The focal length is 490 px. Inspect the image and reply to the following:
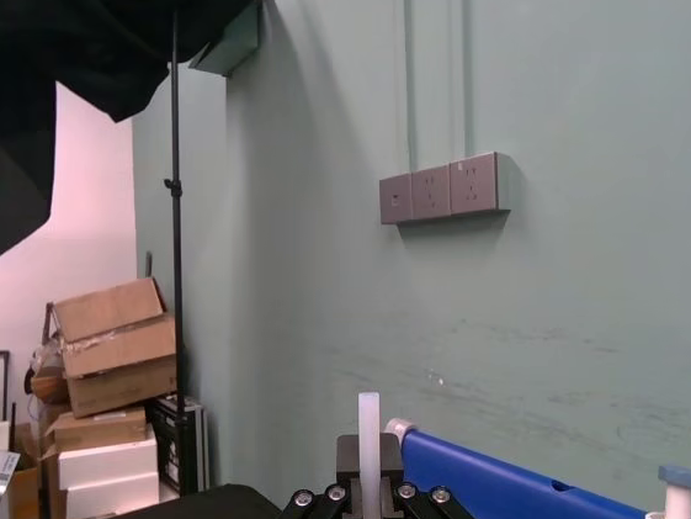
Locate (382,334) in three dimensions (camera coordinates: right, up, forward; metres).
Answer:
(0.075, -0.154, 0.989)

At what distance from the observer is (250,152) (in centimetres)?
144.3

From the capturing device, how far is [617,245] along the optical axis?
627mm

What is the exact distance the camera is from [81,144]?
2413mm

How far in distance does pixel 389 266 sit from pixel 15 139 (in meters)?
0.946

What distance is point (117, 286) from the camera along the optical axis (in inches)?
69.43

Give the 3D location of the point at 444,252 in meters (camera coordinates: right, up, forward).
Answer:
(0.173, 0.012, 0.856)

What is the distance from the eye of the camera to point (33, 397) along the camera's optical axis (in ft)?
7.284

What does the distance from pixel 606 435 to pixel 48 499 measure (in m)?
2.100

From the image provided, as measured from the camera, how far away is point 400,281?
94.3 centimetres

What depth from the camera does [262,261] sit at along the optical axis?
4.571 ft

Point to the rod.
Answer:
(367, 448)

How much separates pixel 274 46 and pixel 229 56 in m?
0.190

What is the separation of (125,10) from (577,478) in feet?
4.029

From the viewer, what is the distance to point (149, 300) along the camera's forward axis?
1.802m

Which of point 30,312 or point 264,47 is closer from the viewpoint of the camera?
point 264,47

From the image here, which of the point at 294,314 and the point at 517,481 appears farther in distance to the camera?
the point at 294,314
